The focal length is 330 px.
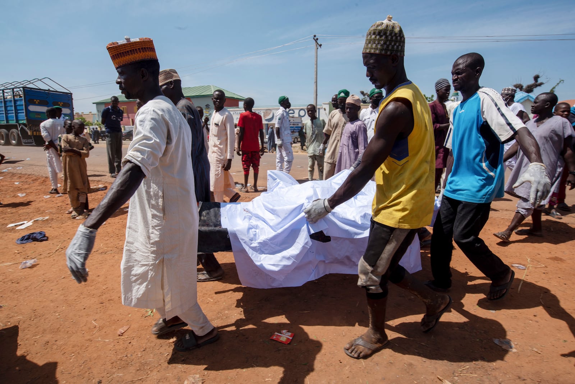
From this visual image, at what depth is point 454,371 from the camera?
2201mm

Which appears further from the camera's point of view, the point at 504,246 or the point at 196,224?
the point at 504,246

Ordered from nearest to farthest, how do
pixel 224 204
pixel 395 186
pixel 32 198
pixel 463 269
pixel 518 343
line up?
pixel 395 186 < pixel 518 343 < pixel 224 204 < pixel 463 269 < pixel 32 198

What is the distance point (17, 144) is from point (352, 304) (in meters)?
24.9

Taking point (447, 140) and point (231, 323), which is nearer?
point (231, 323)

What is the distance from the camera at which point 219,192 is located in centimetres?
584

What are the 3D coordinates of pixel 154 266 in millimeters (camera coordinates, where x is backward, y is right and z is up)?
(-2143, -864, -487)

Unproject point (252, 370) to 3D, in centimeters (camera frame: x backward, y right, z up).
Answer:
(-224, -24, -122)

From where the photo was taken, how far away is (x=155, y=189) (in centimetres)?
206

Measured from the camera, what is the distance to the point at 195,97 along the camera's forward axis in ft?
136

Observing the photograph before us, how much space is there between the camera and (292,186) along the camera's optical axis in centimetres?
340

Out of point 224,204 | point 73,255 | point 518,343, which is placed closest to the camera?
point 73,255

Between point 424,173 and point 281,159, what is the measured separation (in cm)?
600

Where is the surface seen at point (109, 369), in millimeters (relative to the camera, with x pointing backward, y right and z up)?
(-2299, -1243, -1235)

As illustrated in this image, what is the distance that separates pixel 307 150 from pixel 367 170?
579 centimetres

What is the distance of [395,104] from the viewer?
1965mm

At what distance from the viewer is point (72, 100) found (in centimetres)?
2075

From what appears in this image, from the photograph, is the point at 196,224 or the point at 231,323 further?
the point at 231,323

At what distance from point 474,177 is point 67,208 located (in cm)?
710

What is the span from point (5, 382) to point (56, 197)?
6.23m

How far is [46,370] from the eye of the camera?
7.54 ft

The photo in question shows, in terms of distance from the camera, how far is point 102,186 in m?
8.03

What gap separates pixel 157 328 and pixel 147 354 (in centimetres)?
20
